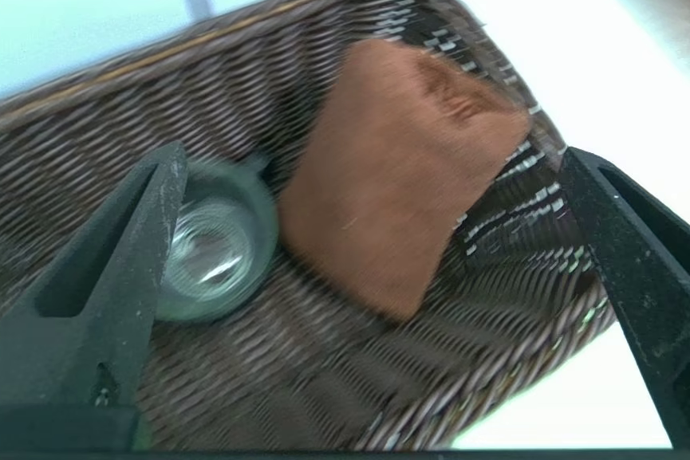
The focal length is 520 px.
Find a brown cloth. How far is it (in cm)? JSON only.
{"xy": [419, 131], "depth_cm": 23.2}
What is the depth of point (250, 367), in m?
0.272
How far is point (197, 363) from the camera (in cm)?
27.1
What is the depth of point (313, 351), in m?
0.276
